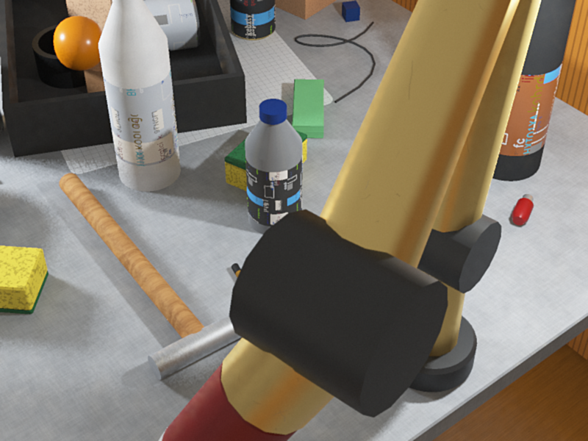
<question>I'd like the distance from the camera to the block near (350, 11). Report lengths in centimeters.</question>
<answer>146.1</answer>
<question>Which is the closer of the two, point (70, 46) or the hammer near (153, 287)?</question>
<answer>hammer near (153, 287)</answer>
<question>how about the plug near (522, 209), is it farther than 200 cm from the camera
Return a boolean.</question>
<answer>false</answer>
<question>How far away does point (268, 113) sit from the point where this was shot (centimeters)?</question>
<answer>103.1</answer>
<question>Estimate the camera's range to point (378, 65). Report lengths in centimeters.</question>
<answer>138.6</answer>
